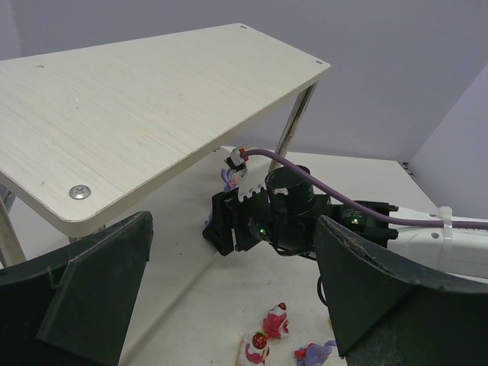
required lateral move for the purple bunny at column 313, row 354: right
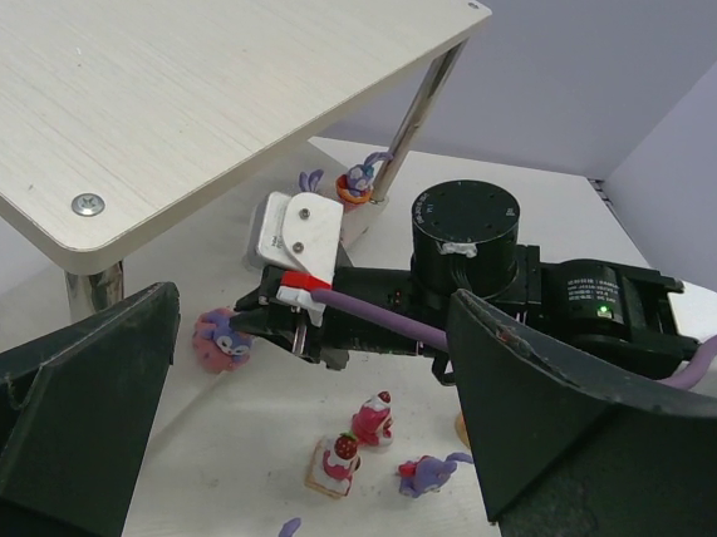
required lateral move for the shiny metal leg at column 94, row 292: left
